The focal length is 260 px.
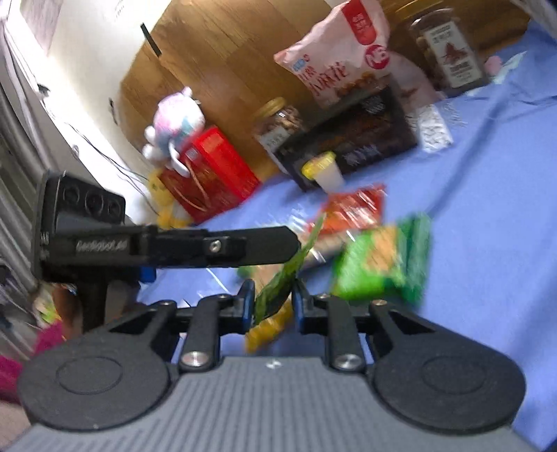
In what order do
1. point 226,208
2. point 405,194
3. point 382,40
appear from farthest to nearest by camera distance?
1. point 226,208
2. point 382,40
3. point 405,194

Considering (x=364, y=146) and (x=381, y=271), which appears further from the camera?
(x=364, y=146)

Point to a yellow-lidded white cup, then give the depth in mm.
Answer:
(323,171), 316 mm

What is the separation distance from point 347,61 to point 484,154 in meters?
0.289

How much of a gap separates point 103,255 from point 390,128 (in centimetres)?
31.2

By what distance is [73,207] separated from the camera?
0.158 m

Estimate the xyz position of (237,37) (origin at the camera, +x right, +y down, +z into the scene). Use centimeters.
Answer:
(-7.6, -40.5, 45.3)

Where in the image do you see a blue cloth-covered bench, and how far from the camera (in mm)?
[487,243], 121 mm

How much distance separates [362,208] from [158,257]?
0.185 metres

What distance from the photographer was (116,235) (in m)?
0.101

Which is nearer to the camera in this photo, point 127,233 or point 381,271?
point 127,233

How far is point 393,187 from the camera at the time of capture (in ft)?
0.789

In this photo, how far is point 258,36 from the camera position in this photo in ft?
1.446

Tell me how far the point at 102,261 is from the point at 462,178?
256 millimetres

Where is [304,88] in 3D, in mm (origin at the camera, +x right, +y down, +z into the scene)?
(67, -283, 492)

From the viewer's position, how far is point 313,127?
32.8 cm

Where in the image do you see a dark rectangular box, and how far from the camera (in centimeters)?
(352,136), 31.0 centimeters

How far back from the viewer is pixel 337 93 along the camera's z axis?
1.336ft

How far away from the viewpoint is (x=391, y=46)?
0.318m

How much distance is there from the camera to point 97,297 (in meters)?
0.146
